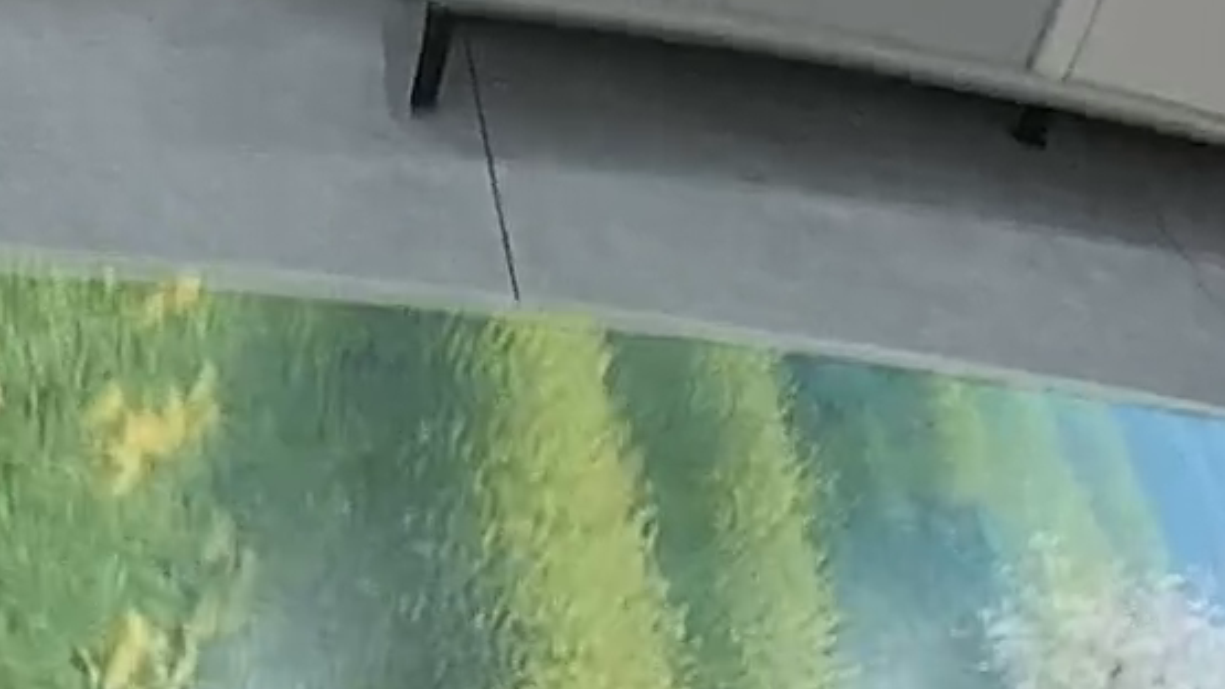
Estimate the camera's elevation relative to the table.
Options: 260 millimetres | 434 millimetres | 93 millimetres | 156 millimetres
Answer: 156 millimetres
